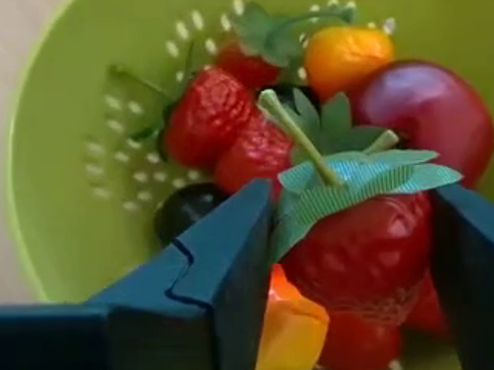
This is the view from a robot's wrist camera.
> Quick one: is the red strawberry at (355, 265) under 7 cm wide?
yes
> How far does the red strawberry at (355, 265) lie from the point of view of this shot (cm)?
Its depth is about 9 cm.
